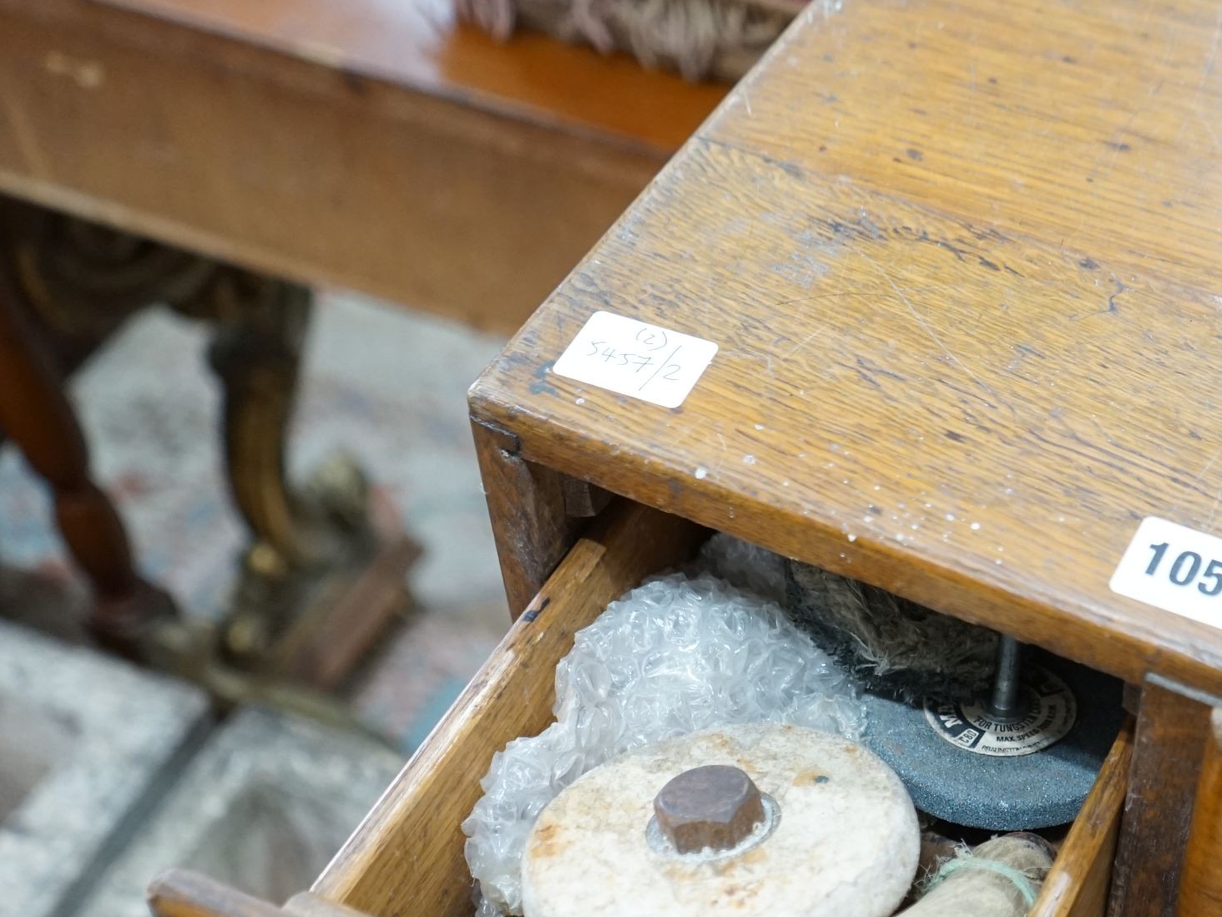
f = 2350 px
Question: In this image, which is closer: the carved table leg seen at (27, 400) or the white grinding wheel?
Answer: The white grinding wheel

Question: The bubble wrap nearer to the lens than the surface at (386, 397)?
Answer: Yes

Question: When you look at this picture and think about how far things are from the camera, which would you say is nearer, the surface at (441, 478) or the surface at (630, 23)?
Answer: The surface at (630, 23)

Question: please estimate depth for the surface at (737, 845)
Give it in mm.
Answer: About 490mm

